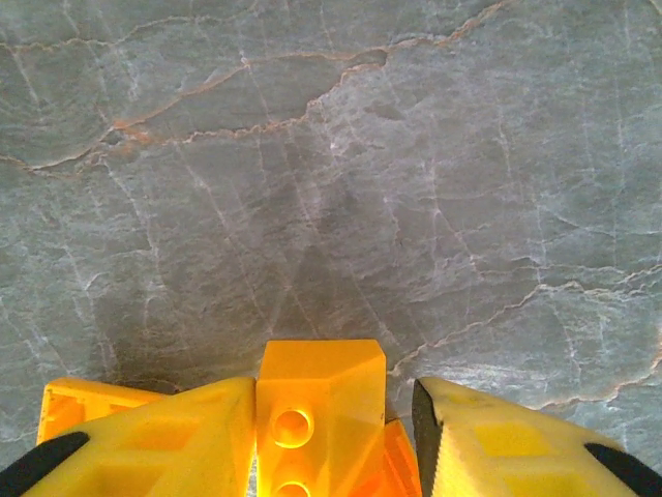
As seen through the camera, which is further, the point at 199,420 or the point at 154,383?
the point at 154,383

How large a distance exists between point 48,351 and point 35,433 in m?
0.03

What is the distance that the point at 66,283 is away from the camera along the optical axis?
0.11 metres

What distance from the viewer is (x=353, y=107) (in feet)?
0.35

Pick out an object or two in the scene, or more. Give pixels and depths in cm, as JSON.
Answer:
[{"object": "yellow brick", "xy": [319, 388], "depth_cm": 8.7}]

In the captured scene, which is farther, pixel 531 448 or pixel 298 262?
pixel 298 262

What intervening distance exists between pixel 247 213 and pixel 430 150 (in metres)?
0.05

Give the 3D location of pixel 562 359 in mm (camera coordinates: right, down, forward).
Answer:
(71, 33, 122)

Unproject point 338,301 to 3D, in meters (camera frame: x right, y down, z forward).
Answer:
(0.004, 0.015, 0.115)

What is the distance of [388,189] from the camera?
0.11 metres

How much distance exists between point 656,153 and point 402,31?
80mm

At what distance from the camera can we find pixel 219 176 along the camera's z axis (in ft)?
0.36

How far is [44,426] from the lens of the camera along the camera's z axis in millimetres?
91

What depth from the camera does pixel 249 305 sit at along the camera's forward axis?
0.11 metres

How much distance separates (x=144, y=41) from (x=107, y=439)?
9.3 cm

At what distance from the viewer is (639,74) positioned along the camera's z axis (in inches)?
4.39

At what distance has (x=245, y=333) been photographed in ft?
0.38

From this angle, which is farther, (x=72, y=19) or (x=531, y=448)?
(x=72, y=19)
